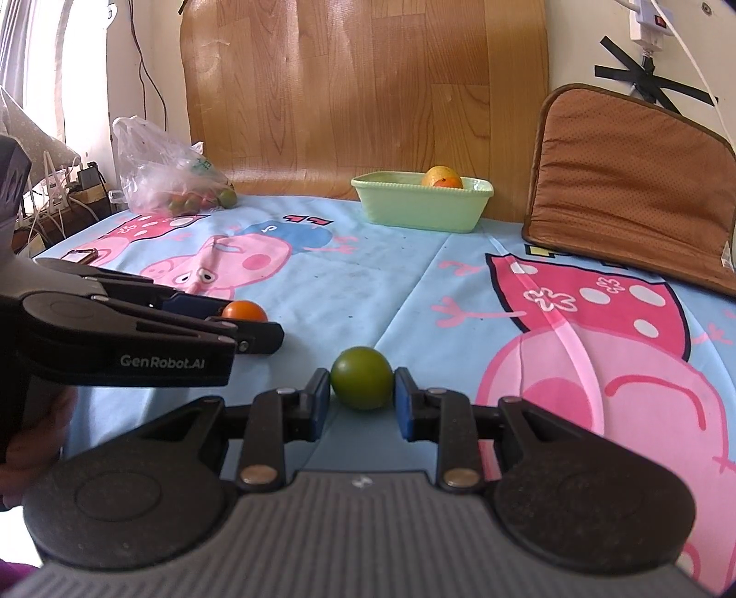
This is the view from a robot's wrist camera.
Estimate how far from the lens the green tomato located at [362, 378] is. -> 5.2 inches
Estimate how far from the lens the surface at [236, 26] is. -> 19.6 inches
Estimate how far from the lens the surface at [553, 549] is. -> 1.4 inches
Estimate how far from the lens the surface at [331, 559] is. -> 1.5 inches
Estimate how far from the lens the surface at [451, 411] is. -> 3.3 inches
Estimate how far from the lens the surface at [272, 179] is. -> 25.1 inches
